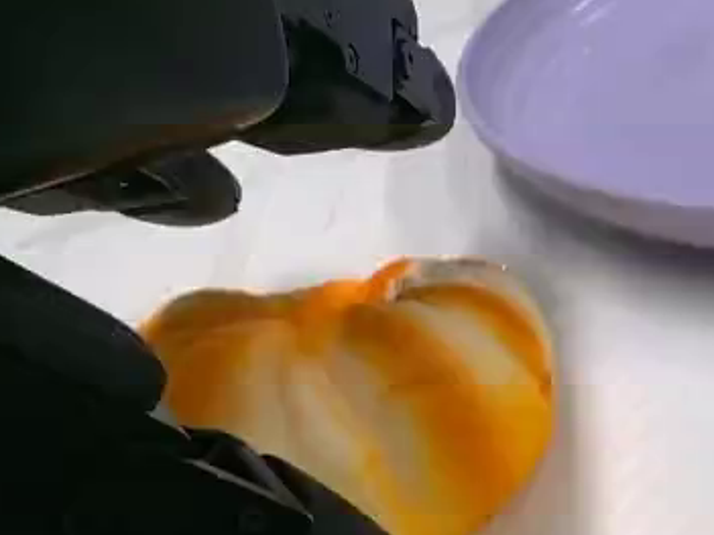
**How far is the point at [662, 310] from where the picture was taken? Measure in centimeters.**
19.1 cm

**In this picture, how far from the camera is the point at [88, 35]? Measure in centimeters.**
6.7 cm

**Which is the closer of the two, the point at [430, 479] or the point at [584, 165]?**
the point at [430, 479]

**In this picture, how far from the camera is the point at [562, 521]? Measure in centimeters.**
15.6 cm

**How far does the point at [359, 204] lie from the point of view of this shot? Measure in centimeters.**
27.4 cm

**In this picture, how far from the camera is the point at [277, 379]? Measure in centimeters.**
14.2 cm

